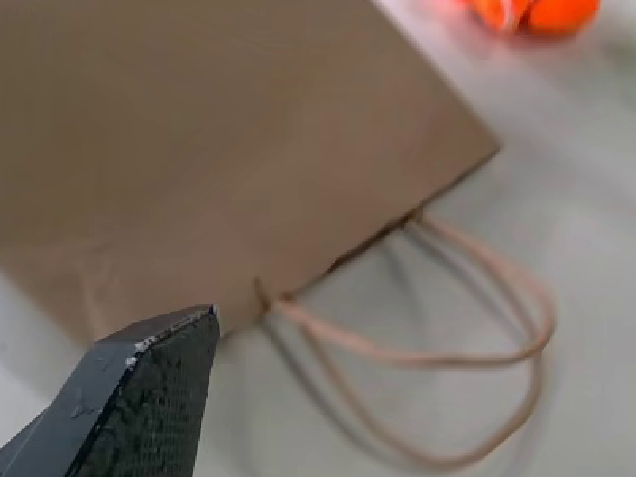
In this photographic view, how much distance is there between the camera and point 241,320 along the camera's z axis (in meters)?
0.237

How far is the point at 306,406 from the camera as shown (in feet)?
0.716

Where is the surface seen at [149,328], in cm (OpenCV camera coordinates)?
(-2.2, 1.2, 8.5)

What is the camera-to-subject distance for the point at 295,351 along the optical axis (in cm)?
23.4

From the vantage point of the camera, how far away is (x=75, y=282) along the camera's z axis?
225 mm

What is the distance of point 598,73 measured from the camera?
0.356 m

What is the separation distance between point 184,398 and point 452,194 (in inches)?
8.90

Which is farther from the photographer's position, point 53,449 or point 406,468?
point 406,468

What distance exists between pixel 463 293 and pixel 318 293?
5.9cm

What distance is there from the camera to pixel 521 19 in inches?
14.40

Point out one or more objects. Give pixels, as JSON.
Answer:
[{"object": "bag", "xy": [181, 114]}]

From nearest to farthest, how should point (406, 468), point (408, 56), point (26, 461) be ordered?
point (26, 461) < point (406, 468) < point (408, 56)

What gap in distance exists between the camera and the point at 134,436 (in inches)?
2.70

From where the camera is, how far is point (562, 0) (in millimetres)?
363

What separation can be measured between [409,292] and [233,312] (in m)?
0.070

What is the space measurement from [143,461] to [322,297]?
181 millimetres

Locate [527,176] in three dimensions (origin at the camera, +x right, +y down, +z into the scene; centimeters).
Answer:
(10.2, -3.0, 29.9)
